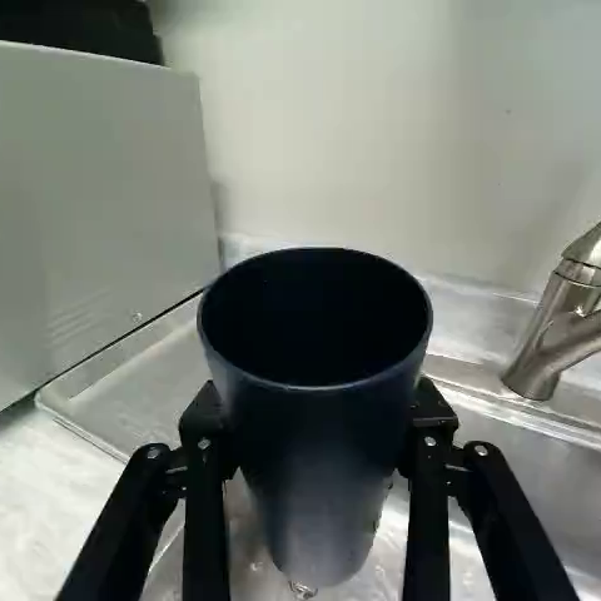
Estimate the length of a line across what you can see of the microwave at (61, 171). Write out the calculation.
Actual size ≈ 30.5 cm
Opposite edges: (61, 50), (61, 371)
Size in the image = 371 - 50 = 321 px
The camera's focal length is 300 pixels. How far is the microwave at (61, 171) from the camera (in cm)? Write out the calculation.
Depth = focal length * actual size / size in the image = 300 * 30.5 / 321 = 28.5 cm
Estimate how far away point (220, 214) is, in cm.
55.1
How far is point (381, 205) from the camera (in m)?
0.436
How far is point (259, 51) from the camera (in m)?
0.403
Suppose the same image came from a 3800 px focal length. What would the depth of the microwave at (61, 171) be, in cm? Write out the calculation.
Depth = focal length * actual size / size in the image = 3800 * 30.5 / 321 = 361.1 cm
